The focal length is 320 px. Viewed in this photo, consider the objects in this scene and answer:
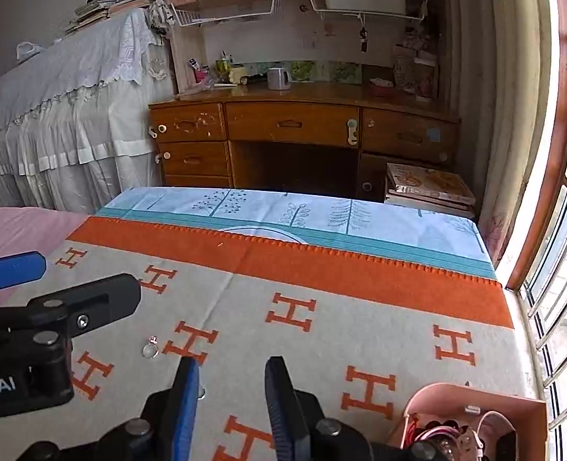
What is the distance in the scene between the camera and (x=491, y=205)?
63.7 cm

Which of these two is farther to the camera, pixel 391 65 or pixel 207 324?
pixel 391 65

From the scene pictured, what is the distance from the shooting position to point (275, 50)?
56.66 inches

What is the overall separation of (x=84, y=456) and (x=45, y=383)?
0.022 m

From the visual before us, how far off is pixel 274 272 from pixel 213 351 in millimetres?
126

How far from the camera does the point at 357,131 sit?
105.0cm

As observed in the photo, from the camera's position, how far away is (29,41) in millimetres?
1328

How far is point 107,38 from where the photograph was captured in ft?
3.790

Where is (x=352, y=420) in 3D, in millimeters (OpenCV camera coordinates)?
(60, 146, 218)

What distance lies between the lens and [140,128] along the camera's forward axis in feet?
4.234

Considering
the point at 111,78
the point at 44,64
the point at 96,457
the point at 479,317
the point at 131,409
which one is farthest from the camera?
the point at 44,64

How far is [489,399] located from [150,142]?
4.886 feet

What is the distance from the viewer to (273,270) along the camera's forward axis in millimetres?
376

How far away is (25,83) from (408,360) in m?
2.254

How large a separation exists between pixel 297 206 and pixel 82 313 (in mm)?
431

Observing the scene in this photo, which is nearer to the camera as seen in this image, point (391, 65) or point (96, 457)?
point (96, 457)

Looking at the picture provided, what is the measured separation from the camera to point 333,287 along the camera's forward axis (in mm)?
350

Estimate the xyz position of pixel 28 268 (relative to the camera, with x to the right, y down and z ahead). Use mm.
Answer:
(-158, 18, 153)

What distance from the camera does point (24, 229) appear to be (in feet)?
2.501

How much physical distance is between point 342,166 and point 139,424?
1.247 meters

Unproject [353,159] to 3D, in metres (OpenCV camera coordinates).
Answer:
(0.273, -0.277, 1.198)

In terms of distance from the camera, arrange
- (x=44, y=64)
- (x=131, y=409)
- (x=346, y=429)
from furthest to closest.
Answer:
1. (x=44, y=64)
2. (x=131, y=409)
3. (x=346, y=429)
